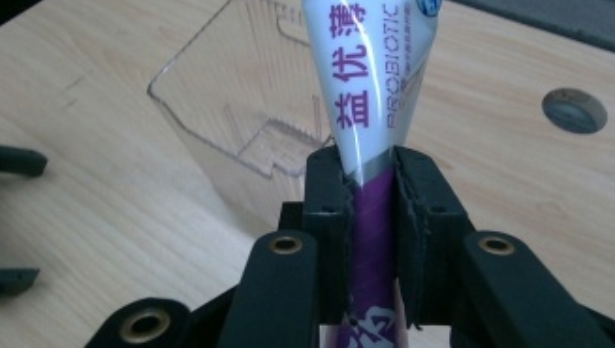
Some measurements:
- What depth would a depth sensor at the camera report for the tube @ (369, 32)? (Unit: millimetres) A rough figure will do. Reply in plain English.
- Close to 89 mm.
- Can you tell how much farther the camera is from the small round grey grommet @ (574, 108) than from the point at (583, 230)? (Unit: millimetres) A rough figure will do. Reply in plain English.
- by 55 mm
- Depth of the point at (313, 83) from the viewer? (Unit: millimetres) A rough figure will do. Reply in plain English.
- It's about 284 mm away.
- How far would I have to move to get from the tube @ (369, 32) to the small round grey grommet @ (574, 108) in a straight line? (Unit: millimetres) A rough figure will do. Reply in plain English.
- I'd say 314 mm.
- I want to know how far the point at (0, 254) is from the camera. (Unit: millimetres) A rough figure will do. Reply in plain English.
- The camera is 305 mm from the point at (0, 254).
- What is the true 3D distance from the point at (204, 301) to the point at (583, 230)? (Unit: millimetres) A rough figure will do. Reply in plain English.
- Somewhere around 258 mm.
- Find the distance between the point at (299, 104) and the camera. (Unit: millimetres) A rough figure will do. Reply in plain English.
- 312 mm.
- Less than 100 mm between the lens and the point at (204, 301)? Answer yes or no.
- No.
